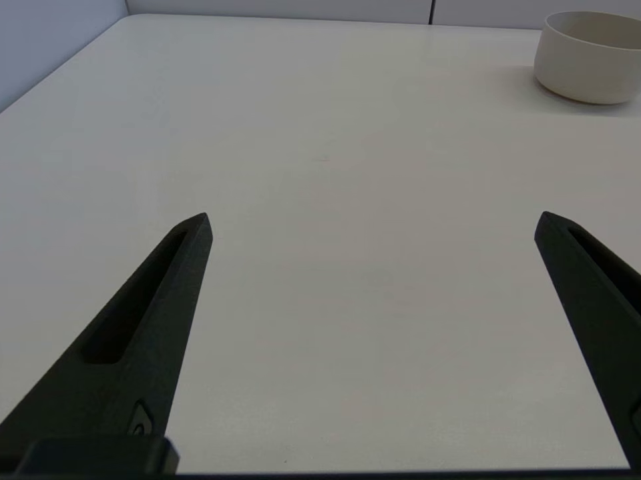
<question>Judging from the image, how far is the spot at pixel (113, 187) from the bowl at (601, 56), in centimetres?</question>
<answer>40.8</answer>
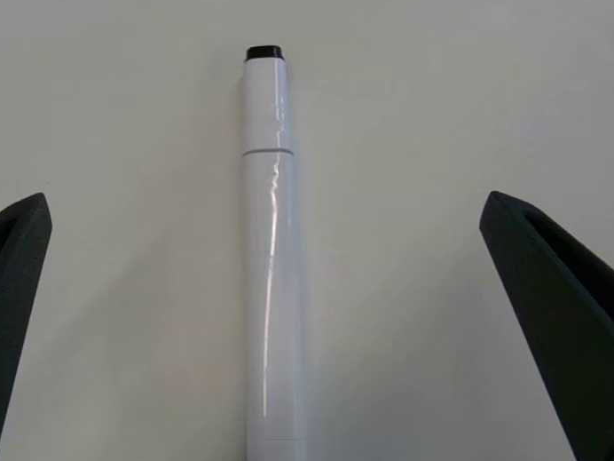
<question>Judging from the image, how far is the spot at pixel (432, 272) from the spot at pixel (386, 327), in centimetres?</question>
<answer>2.2</answer>
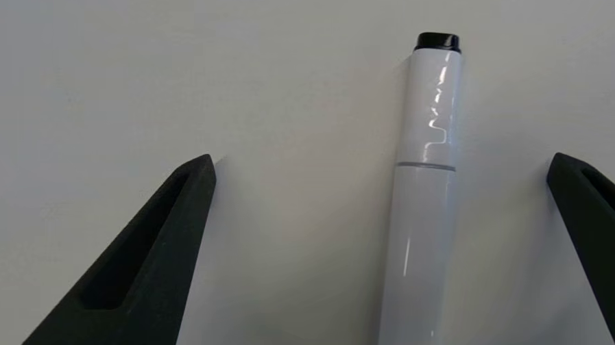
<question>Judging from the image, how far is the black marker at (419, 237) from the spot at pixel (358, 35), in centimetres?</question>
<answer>6.3</answer>
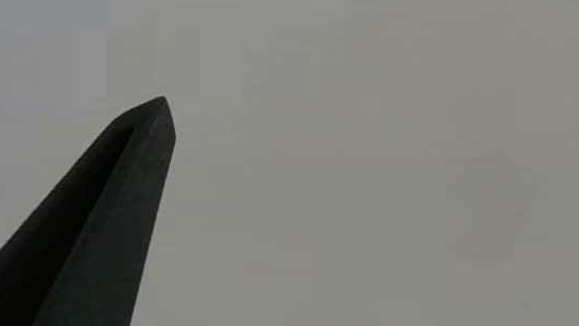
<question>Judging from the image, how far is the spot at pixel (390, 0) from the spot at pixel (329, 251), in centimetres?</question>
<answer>15.8</answer>
